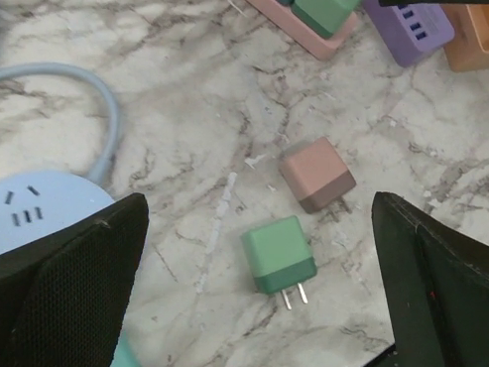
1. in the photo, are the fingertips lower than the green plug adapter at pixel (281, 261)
No.
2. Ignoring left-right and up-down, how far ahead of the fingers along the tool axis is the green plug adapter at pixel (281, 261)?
Moving straight along its axis, the tool tip reaches the level of the green plug adapter at pixel (281, 261) after 4.8 cm.
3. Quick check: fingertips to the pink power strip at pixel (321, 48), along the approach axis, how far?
The fingertips would draw level with the pink power strip at pixel (321, 48) after a forward move of 20.8 cm.
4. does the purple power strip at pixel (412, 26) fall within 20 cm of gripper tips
No.
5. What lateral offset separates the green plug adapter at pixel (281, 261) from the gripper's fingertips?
The off-center distance of the green plug adapter at pixel (281, 261) from the gripper centerline is 0.8 cm to the right.
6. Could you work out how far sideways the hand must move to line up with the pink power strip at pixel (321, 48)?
The lateral move that lines the hand up with the pink power strip at pixel (321, 48) is 4.3 cm to the right.
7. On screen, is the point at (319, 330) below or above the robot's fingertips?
The point at (319, 330) appears below the robot's fingertips in the 2D image.
